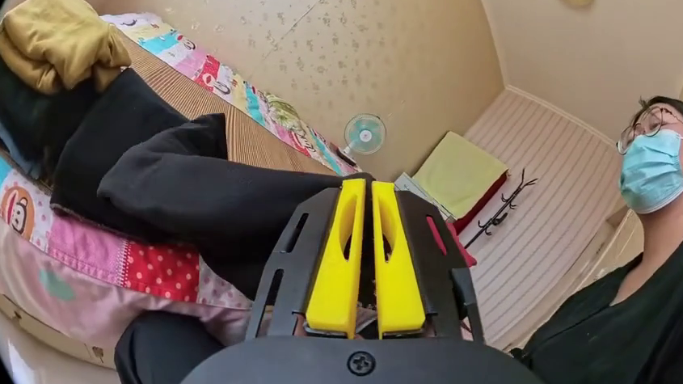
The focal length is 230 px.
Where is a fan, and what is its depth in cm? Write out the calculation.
Location: (364, 136)
Opposite edges: (344, 135), (385, 135)
Span in the image = 385 - 344 = 41 px
Actual span ~ 34.6 cm
Distance from the camera = focal length * actual span / span in the image = 230 * 34.6 / 41 = 194.1 cm
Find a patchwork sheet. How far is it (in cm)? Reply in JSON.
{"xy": [189, 55], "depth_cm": 89.3}
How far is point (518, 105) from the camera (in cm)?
285.0
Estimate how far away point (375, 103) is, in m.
2.138
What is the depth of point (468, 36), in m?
2.174
